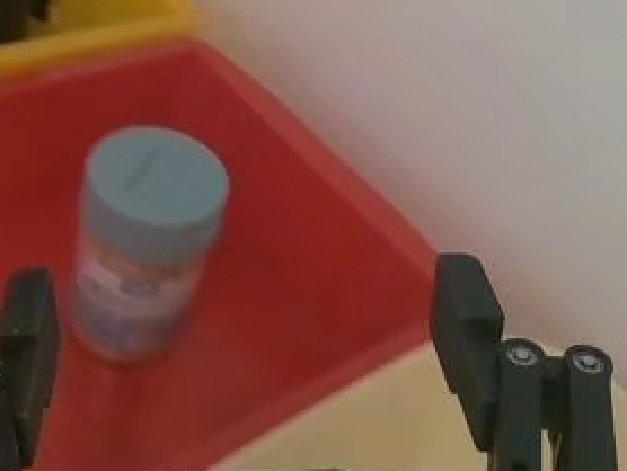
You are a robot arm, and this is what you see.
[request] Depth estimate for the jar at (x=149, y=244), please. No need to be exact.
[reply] around 0.28 m
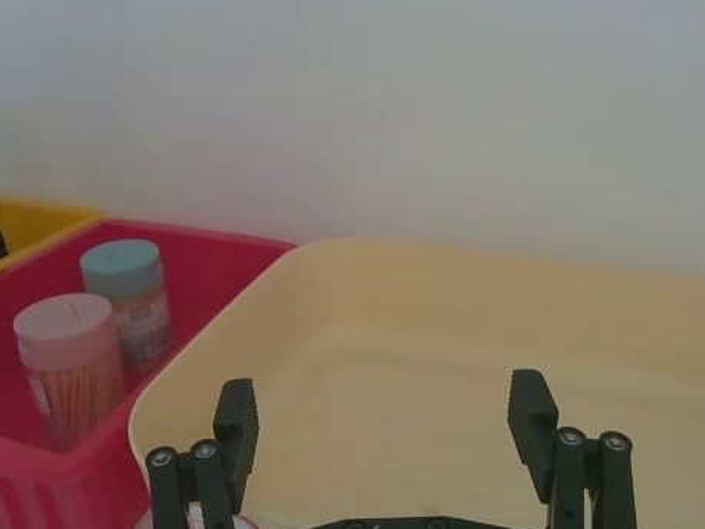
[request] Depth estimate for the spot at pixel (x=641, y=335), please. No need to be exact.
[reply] around 0.36 m
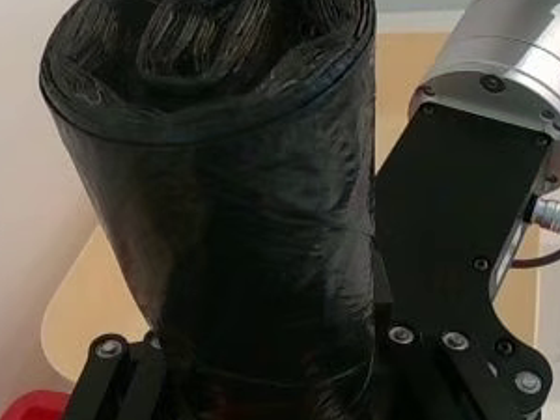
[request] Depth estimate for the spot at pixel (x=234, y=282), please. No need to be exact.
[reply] around 0.11 m
